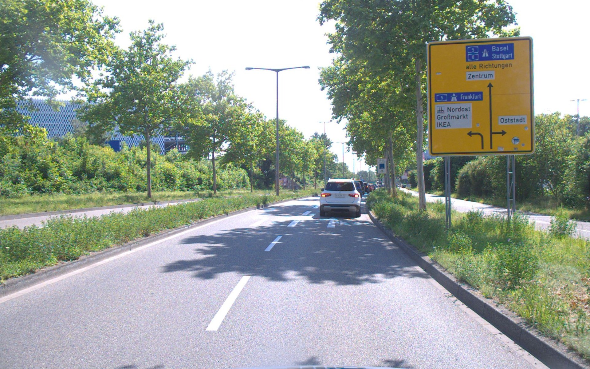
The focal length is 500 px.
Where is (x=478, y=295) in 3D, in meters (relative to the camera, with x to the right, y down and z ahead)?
(2.29, 1.40, 6.35)

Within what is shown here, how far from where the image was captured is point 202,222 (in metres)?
17.0

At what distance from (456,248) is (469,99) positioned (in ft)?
19.0

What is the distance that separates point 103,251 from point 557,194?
78.6 ft

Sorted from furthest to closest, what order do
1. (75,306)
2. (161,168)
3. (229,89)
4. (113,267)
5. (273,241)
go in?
(161,168) > (229,89) > (273,241) > (113,267) > (75,306)

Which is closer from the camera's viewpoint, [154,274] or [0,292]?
[0,292]

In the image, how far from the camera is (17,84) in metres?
20.0

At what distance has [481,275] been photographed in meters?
7.06

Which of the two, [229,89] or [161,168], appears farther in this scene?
[161,168]

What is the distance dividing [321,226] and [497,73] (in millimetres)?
7396

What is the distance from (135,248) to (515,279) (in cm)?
798

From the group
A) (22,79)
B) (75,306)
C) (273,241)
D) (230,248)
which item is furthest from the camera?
(22,79)

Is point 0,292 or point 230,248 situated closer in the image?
point 0,292

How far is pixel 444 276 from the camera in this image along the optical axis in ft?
25.8

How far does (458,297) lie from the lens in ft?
22.7

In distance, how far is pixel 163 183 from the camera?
213ft

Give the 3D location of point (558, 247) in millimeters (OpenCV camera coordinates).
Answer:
(5511, 1353, 10577)

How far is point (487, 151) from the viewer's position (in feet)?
45.6

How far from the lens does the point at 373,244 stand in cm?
1245

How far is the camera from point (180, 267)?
8.85m

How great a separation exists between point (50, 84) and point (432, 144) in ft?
65.2

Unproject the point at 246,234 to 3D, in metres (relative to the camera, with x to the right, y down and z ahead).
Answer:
(-1.59, 1.49, 14.72)

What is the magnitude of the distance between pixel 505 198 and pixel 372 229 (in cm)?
2220
